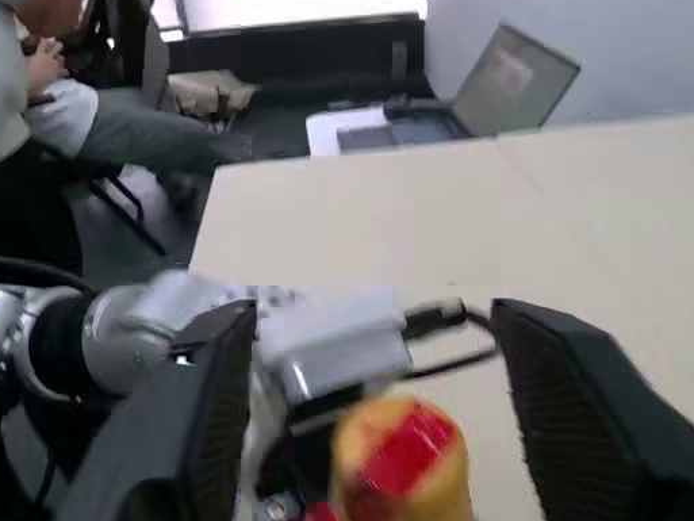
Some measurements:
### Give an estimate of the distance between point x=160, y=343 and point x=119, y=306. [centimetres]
3.6 cm.

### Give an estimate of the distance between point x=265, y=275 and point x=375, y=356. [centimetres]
36.9 cm.

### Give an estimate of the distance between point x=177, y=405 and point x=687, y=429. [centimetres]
6.3 cm.

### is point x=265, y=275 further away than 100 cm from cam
No.

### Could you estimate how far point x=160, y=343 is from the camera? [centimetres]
26.1 cm.

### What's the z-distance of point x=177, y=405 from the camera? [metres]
0.067 m.

